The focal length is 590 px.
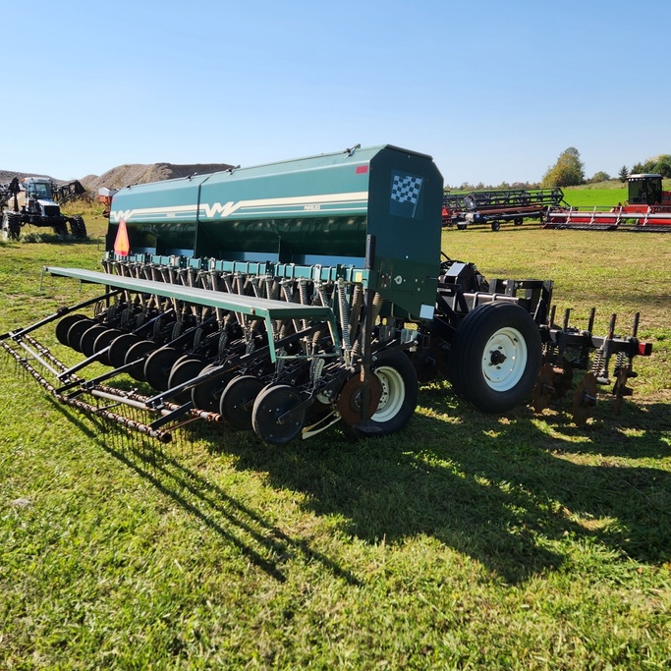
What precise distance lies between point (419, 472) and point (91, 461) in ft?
8.48

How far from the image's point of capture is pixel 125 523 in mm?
3707

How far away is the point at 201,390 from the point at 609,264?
1564 centimetres

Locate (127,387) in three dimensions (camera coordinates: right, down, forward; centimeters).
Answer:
(-237, 59, 665)

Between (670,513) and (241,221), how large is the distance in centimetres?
466

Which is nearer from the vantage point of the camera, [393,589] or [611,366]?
[393,589]

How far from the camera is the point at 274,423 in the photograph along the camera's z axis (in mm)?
3932

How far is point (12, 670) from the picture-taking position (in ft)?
8.36

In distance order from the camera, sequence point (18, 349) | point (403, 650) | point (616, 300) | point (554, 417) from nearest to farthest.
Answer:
1. point (403, 650)
2. point (554, 417)
3. point (18, 349)
4. point (616, 300)

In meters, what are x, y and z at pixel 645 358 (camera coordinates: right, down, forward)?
(4.27, 0.31, 8.06)

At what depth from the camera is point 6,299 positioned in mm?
12082

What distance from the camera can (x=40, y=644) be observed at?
268 centimetres

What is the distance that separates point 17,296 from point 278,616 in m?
11.8

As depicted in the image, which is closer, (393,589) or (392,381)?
(393,589)

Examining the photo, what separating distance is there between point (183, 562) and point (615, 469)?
3.38 m

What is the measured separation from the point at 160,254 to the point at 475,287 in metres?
4.07

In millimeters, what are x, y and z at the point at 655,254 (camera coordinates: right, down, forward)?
(10158, -2546, 18718)

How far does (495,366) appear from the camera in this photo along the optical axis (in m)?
5.48

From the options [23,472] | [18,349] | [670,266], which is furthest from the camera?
[670,266]

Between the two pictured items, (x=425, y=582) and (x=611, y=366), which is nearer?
(x=425, y=582)

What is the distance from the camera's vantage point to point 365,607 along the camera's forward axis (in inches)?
117

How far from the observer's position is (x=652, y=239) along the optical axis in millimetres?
22841

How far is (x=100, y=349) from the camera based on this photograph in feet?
20.8
